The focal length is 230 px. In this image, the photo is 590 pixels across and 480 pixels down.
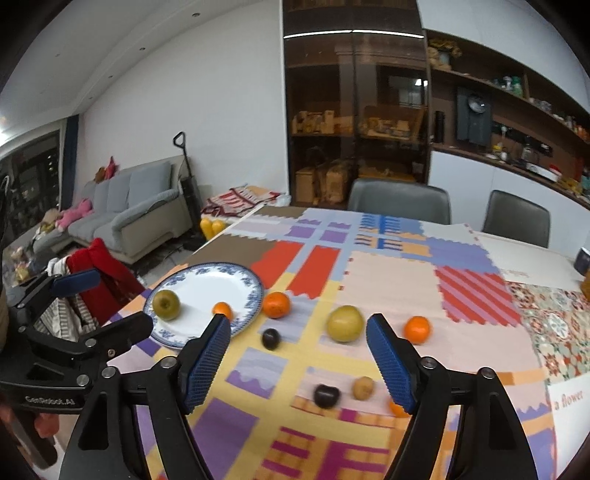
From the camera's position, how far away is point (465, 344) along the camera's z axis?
249 mm

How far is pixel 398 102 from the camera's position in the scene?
1043mm

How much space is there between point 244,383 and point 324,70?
57.40 inches

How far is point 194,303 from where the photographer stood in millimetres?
350

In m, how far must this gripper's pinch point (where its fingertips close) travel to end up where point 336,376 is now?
0.160

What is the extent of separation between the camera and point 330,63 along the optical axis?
93.7 cm

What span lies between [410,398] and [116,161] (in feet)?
12.091

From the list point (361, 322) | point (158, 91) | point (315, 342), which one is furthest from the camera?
point (158, 91)

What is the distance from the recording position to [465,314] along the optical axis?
0.981ft

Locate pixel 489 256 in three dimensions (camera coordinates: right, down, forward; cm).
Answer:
(50.7, 0.4, 44.9)

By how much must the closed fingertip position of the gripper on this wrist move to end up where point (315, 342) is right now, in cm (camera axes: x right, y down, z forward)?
(2.2, 8.1, 15.8)

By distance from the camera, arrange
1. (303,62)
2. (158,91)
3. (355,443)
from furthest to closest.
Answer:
(158,91) > (303,62) > (355,443)

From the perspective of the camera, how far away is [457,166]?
0.892 m

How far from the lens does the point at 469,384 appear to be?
0.058 metres

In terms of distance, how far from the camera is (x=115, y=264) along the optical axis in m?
0.449

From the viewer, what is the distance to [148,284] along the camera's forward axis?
1.554 m

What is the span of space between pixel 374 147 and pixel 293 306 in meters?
1.237

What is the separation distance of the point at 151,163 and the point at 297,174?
180.0 centimetres

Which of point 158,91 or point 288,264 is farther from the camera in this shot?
point 158,91

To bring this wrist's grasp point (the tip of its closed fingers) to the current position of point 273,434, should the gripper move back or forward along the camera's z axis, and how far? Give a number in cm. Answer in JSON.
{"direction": "forward", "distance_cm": 4.8}

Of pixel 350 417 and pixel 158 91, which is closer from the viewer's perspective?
pixel 350 417

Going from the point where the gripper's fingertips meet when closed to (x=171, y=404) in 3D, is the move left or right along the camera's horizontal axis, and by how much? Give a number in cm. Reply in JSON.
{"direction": "left", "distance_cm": 4.1}

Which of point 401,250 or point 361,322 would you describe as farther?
point 401,250

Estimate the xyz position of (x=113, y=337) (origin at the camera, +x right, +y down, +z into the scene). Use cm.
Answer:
(-9.6, 4.3, 8.3)

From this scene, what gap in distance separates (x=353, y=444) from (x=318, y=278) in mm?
290

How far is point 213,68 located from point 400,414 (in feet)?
7.501

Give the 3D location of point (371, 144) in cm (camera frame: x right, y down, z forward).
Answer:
(44.0, -66.6, 122.1)
